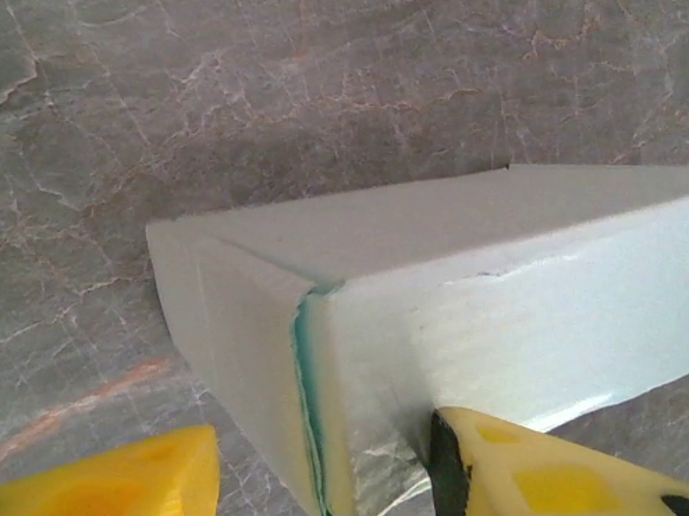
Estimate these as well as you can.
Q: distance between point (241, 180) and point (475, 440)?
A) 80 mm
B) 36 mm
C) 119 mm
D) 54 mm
C
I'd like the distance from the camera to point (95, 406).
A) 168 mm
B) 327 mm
A
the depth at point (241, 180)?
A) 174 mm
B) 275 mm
A
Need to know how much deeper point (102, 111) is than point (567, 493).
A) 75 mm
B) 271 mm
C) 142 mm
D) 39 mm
A
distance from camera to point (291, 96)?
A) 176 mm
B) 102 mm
A
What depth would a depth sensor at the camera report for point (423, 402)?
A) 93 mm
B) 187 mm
A
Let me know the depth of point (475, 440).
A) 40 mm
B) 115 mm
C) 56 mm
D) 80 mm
D
